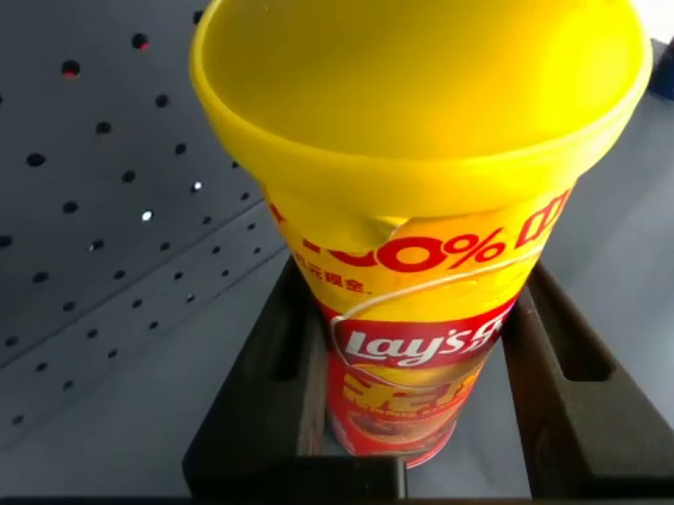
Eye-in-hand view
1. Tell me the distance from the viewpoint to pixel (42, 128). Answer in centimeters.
16.8 centimeters.
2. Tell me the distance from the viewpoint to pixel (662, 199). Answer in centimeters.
34.1 centimeters.
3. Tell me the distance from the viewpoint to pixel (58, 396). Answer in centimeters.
24.7 centimeters.
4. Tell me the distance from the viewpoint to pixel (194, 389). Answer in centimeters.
25.8 centimeters.
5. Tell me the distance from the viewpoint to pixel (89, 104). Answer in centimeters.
17.3 centimeters.
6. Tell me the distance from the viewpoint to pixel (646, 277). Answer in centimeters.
29.8 centimeters.
